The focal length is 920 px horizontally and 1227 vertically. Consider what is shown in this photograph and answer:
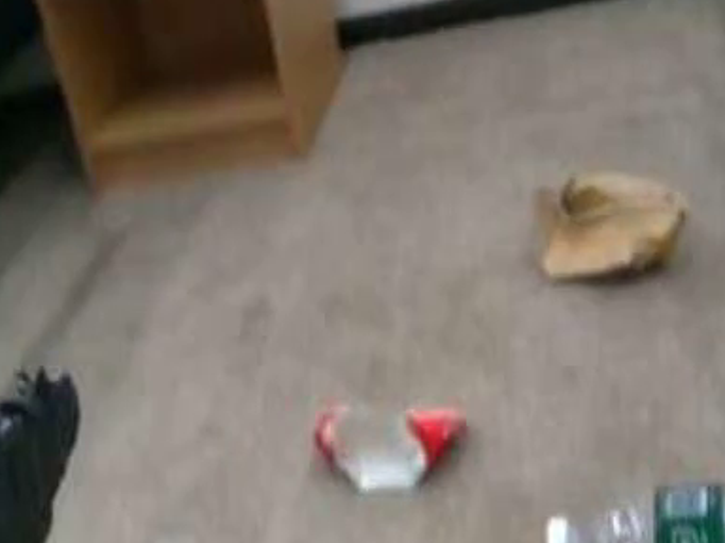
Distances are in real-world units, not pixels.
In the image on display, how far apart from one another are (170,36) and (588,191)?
3.393ft

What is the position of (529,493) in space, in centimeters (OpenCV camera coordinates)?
(16.1, 16.2, 87.1)

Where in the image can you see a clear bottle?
(669,542)

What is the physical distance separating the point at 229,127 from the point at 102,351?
1.442ft

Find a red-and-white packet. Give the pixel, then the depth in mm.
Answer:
[391, 444], 917 mm

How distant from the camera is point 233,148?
62.94 inches

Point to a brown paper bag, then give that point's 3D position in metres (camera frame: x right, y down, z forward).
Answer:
(608, 225), at (0.292, -0.039, 1.094)

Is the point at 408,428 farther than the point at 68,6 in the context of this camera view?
No

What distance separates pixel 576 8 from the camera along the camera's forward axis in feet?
5.837

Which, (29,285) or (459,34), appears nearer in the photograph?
(29,285)

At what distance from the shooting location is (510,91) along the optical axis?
1.570 meters

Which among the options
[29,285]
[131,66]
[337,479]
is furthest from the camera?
[131,66]

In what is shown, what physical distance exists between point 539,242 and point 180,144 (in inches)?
27.40

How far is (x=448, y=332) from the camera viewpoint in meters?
1.103

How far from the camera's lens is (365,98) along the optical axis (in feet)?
5.552

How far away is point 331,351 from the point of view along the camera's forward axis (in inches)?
44.42

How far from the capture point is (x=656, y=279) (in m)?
1.081

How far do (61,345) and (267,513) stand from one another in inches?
19.46

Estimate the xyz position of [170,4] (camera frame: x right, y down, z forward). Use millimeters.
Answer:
(-374, -385, 1847)

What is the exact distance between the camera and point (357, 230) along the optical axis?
4.385ft
